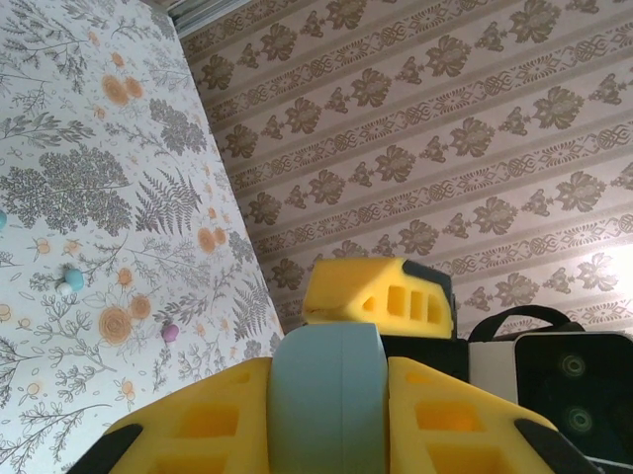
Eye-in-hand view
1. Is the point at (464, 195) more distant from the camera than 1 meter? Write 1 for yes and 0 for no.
0
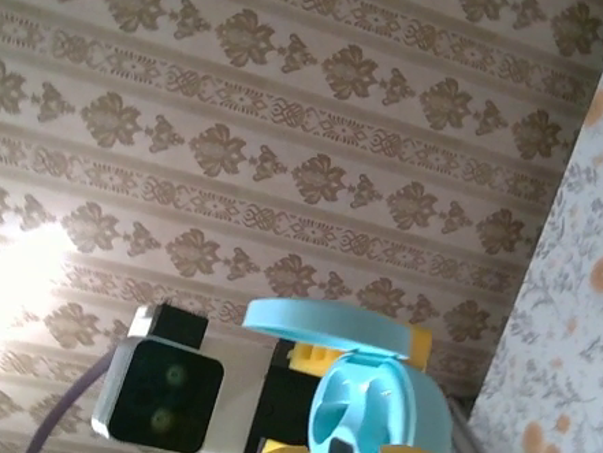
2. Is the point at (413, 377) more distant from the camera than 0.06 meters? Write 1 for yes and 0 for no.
1
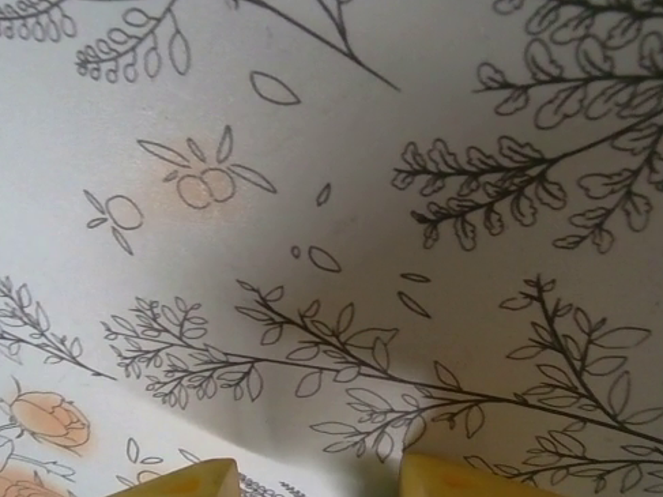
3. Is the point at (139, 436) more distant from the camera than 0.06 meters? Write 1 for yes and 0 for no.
1
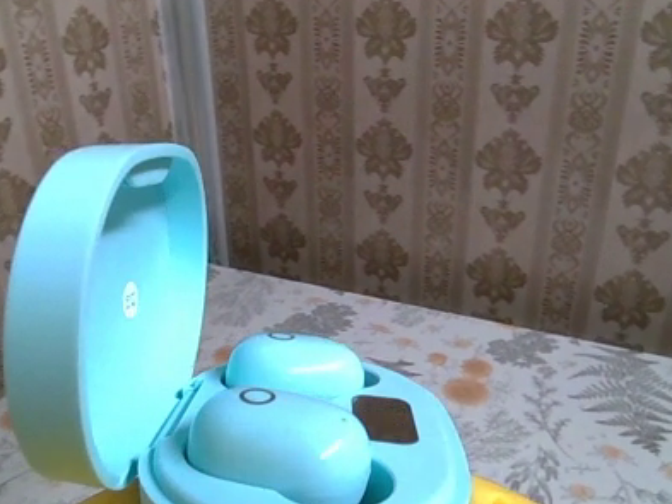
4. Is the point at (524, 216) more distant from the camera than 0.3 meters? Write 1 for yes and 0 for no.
1
